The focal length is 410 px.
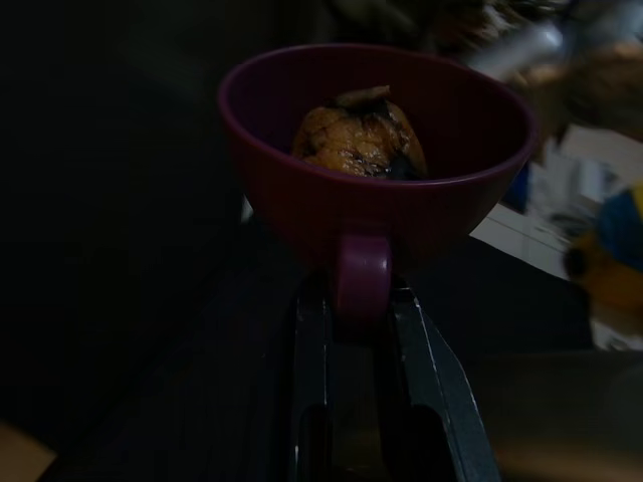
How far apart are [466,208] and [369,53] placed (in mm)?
91

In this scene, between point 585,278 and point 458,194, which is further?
point 585,278

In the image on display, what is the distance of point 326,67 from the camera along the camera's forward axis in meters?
0.160

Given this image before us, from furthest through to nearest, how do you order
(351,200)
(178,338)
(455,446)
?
(178,338) → (351,200) → (455,446)

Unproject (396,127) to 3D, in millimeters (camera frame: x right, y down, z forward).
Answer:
(25, -40, 146)

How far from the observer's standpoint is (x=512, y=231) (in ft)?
3.342

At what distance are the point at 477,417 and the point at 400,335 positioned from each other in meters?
0.019

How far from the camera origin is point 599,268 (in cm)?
91.1

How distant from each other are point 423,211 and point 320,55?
95 millimetres

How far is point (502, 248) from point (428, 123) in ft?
2.975

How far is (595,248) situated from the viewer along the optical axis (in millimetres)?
924

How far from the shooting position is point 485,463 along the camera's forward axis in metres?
0.062

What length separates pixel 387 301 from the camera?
86 mm

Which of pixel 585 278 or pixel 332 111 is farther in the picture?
pixel 585 278

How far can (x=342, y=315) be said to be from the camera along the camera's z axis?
8.6 cm

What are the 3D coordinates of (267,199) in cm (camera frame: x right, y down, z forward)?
(-1.5, -1.0, 10.6)

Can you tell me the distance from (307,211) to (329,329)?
0.028 m

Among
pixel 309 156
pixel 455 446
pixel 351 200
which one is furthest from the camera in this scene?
pixel 309 156

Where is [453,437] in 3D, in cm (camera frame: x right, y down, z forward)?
(2.0, 3.1, 6.4)

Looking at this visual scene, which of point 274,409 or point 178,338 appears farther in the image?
point 178,338

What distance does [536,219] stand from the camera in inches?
41.50

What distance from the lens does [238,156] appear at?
0.354 feet

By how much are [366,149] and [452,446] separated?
9.9 cm
